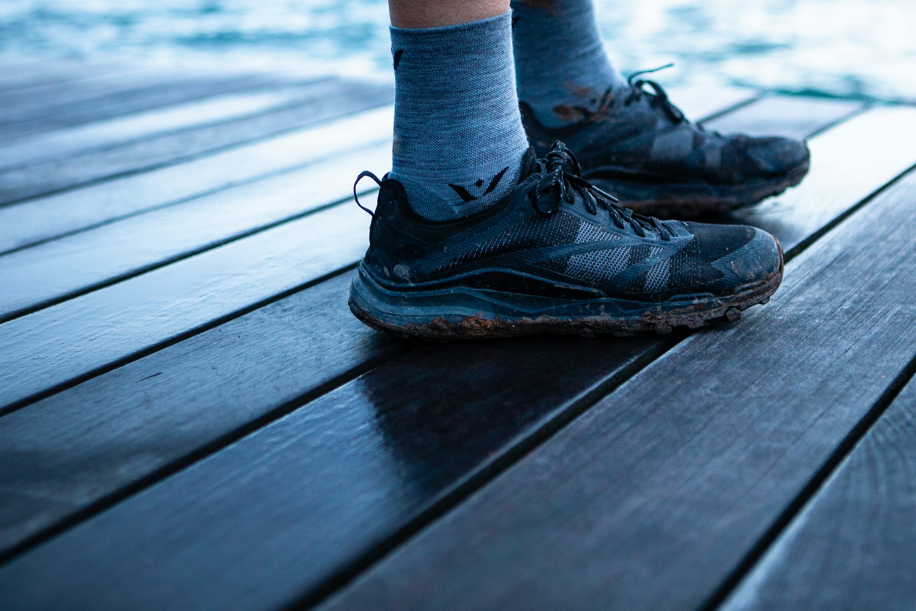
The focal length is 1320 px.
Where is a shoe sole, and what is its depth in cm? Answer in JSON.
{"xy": [539, 312], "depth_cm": 86.8}
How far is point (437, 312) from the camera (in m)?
0.861
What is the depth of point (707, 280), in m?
0.870
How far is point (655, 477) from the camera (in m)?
0.702
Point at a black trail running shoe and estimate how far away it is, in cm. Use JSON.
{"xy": [553, 263], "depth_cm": 87.2}
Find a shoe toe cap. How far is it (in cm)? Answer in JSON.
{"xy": [738, 252], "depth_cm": 88.5}
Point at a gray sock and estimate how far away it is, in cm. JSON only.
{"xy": [456, 116], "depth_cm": 86.1}
